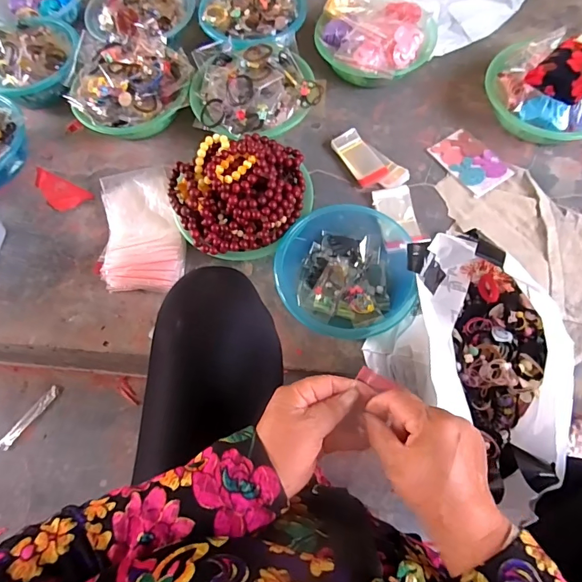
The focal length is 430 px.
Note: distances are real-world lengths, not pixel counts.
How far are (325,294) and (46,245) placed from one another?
21.03 inches

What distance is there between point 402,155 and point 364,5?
320mm

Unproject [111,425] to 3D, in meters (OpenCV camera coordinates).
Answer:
(-0.368, 0.274, 0.847)

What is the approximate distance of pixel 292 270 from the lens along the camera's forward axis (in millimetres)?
729

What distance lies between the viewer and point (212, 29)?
89.2 cm

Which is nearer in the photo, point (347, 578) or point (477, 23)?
point (347, 578)

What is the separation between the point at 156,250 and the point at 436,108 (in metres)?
0.63

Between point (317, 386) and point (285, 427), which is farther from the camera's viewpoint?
point (317, 386)

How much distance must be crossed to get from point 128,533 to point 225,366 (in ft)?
0.68

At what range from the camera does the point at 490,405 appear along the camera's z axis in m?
0.60

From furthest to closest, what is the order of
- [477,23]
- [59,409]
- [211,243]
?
[477,23]
[59,409]
[211,243]

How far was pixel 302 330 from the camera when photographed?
722mm

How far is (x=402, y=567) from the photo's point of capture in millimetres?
292

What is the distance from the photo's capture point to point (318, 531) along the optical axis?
0.32 m

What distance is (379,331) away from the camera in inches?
26.83

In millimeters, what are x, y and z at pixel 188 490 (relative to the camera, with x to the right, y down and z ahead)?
(-78, 151, 316)

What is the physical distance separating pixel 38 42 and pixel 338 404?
3.244 feet

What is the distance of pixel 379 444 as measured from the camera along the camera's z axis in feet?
1.10

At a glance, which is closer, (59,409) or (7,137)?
(7,137)

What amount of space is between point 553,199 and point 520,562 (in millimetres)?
725

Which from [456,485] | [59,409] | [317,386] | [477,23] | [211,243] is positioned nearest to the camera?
[456,485]

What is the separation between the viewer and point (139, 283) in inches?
28.07

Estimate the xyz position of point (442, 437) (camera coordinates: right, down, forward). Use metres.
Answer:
(0.106, 0.104, 0.307)
